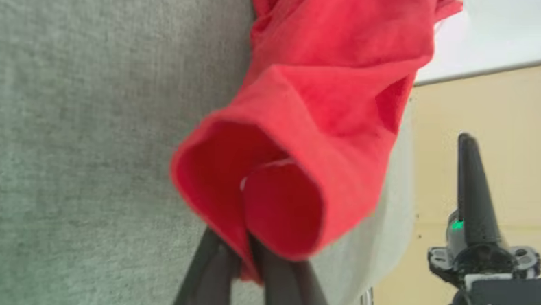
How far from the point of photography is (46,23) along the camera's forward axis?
0.297ft

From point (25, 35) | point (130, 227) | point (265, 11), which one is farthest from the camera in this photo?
point (265, 11)

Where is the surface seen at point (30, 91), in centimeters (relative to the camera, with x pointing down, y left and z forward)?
(-1.7, 6.7, 8.7)

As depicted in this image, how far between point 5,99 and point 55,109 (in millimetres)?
14

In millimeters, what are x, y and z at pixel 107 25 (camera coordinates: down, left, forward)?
(-43, 55, 109)

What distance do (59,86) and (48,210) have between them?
0.037 m

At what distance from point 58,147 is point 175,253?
0.074 meters

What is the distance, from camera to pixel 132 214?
122 millimetres

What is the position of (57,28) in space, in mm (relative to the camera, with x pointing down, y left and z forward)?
(-37, 63, 94)

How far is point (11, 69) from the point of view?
0.082 metres

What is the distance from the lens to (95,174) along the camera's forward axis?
0.350 ft

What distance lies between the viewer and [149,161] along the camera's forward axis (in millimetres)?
128

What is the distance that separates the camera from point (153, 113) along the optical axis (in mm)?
129

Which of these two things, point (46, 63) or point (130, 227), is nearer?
point (46, 63)

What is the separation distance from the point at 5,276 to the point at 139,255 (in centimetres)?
5.0

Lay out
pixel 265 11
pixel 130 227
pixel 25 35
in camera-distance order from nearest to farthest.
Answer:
1. pixel 25 35
2. pixel 130 227
3. pixel 265 11

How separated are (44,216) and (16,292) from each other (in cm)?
2.2

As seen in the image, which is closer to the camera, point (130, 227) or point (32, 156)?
point (32, 156)

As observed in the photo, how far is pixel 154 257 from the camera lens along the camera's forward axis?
13.4 cm

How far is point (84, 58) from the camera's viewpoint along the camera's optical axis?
10.2 cm

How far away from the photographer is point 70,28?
97 mm

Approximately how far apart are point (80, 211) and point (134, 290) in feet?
0.142

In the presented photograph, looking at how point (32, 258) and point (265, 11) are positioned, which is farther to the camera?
point (265, 11)
